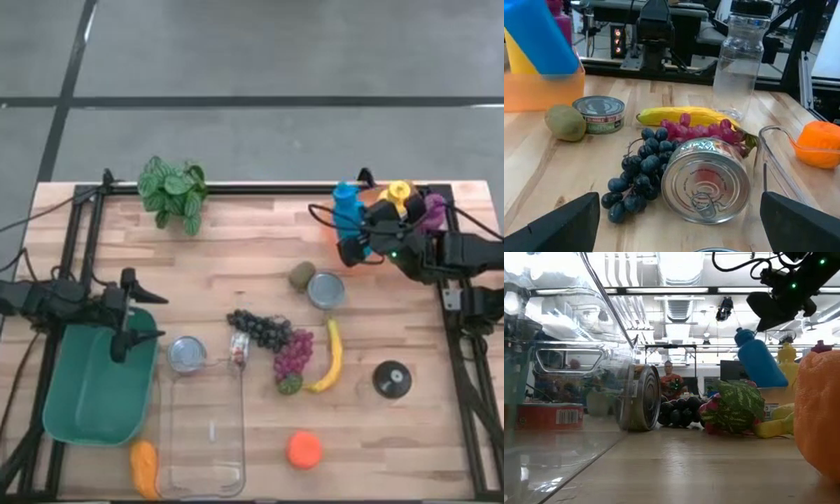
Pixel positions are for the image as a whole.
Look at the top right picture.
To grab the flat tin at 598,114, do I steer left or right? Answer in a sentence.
In this image, the flat tin at 598,114 sits on the gripper's left.
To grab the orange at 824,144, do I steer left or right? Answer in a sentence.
In this image, the orange at 824,144 sits on the gripper's right.
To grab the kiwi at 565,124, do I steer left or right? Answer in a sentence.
In this image, the kiwi at 565,124 sits on the gripper's left.
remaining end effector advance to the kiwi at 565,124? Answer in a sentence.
In the gripper's forward direction, the gap from the tips to the kiwi at 565,124 measures 27.6 centimeters.
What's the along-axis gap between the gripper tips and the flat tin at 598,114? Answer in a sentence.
The axial distance from the jaws to the flat tin at 598,114 is 31.4 centimeters.
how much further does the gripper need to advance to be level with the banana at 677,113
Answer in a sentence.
The approach depth from the fingertips to the banana at 677,113 is about 36.0 centimeters.
